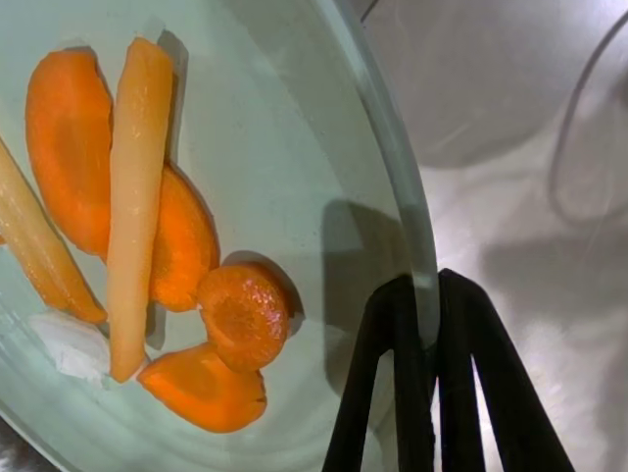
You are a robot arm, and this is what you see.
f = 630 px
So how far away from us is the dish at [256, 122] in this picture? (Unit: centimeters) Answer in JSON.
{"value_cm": 13.6}
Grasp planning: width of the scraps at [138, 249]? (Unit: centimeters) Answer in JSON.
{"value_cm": 1.1}
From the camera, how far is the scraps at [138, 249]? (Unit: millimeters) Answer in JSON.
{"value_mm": 151}
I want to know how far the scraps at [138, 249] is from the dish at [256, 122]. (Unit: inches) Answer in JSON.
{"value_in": 1.7}
